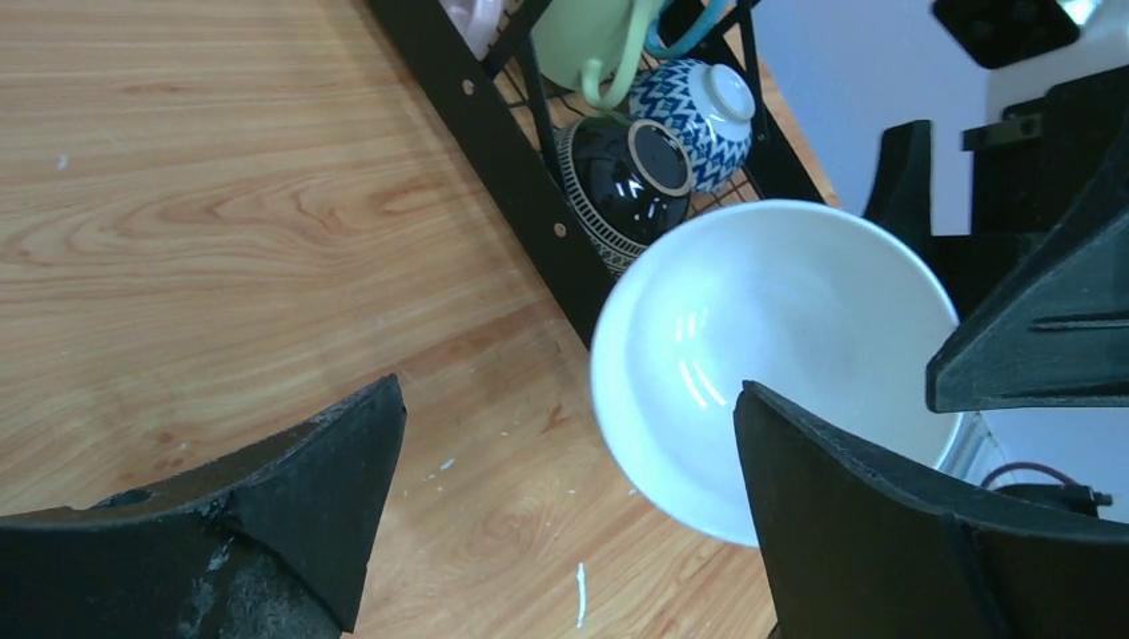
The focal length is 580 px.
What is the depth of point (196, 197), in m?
0.274
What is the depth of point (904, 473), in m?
0.088
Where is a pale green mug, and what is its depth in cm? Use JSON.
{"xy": [593, 40], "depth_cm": 38.0}
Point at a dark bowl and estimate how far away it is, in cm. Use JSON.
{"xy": [615, 179], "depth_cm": 34.1}
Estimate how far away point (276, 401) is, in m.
0.265
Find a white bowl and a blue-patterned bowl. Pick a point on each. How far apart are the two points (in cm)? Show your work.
White bowl: at (774, 348), depth: about 19.7 cm
Blue-patterned bowl: at (691, 107), depth: about 43.3 cm
Difference in the image plane: about 17.4 cm
Depth difference = 43.3 - 19.7 = 23.6 cm
Total distance = sqrt(difference in the image plane^2 + depth difference^2) = sqrt(17.4^2 + 23.6^2) = 29.3 cm
